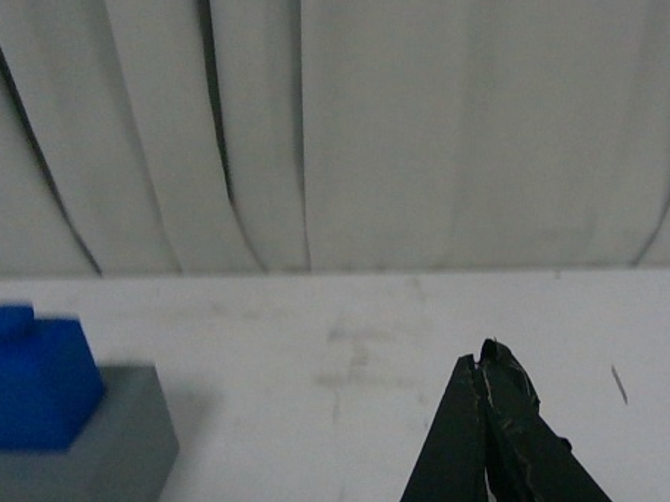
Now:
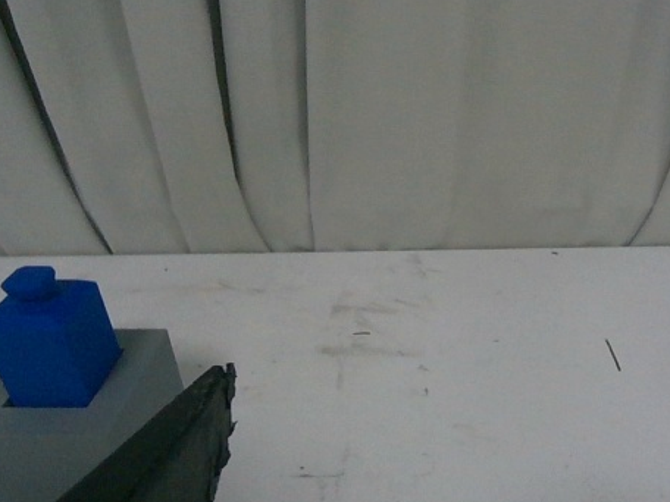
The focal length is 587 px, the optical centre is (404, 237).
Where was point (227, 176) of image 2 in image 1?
[219, 198]
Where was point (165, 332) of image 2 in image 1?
[152, 367]
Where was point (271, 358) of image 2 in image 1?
[264, 389]
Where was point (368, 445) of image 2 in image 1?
[365, 484]
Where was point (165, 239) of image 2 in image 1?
[156, 261]
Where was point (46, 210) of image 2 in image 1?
[33, 231]
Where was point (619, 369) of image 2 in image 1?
[625, 398]
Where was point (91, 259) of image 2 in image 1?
[80, 282]
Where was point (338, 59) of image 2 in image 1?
[335, 78]
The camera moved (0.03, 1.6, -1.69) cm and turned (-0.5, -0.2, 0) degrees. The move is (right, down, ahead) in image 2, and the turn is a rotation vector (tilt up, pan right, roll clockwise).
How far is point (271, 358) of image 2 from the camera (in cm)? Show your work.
Match in image 1: (264, 389)
Lens distortion: small
Corrected for the turn = (264, 389) rotated by (0.5, 0.2, 0) degrees = (266, 383)
Disparity in y = 383 - 358 = 25 px
Pixels from centre = 383 - 237 = 146 px
Depth = (focal length * move down - pixels from centre * move ahead) / disparity = (587 * 1.6 - 146 * (-1.69)) / 25 = (939.2 - (-246.74)) / 25 = 1185.94 / 25 = 47.4 cm
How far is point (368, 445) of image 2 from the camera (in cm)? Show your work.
Match in image 1: (365, 484)
Lens distortion: small
Corrected for the turn = (365, 484) rotated by (0.5, 0.2, 0) degrees = (367, 478)
Disparity in y = 478 - 445 = 33 px
Pixels from centre = 478 - 237 = 241 px
Depth = (focal length * move down - pixels from centre * move ahead) / disparity = (587 * 1.6 - 241 * (-1.69)) / 33 = (939.2 - (-407.29)) / 33 = 1346.49 / 33 = 40.8 cm
